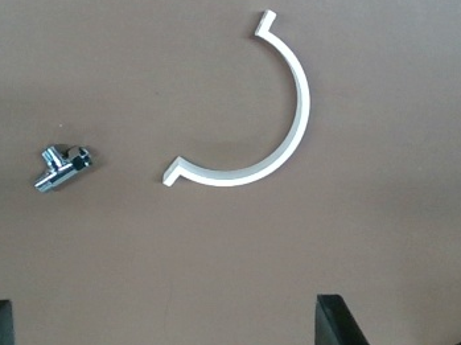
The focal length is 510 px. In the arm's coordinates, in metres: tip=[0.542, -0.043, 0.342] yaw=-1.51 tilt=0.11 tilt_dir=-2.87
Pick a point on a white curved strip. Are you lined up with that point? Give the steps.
White curved strip: at (182, 168)
Going straight down, the gripper lands at: (180, 110)
Offset right in the picture: about 0.002 m
Offset up in the picture: about -0.055 m
Picture right, in the arm's axes = (cos(yaw), sin(yaw)) = (cos(-1.51), sin(-1.51)) = (0.061, -0.998)
Picture up, in the arm's axes = (-sin(yaw), cos(yaw)) = (0.998, 0.061)
Move = offset right * picture right + offset up * picture up = 0.002 * (0.061, -0.998) + (-0.055) * (0.998, 0.061) = (-0.055, -0.005) m
Target = tip + move = (0.542, -0.043) + (-0.055, -0.005) = (0.487, -0.048) m
Distance to move = sqrt((-0.055)^2 + (-0.005)^2) = 0.055 m
Lined up (within 0.02 m)? 0.055 >= 0.02, so no
